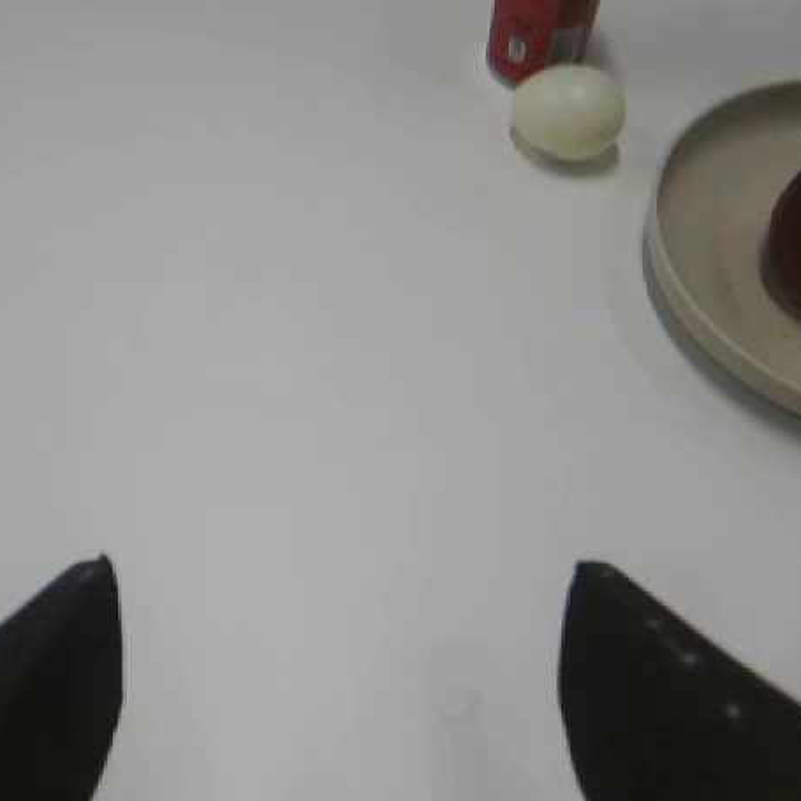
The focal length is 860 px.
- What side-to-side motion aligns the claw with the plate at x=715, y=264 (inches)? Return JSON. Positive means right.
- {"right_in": 7.5}
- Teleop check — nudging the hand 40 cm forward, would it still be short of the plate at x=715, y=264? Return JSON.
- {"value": false}
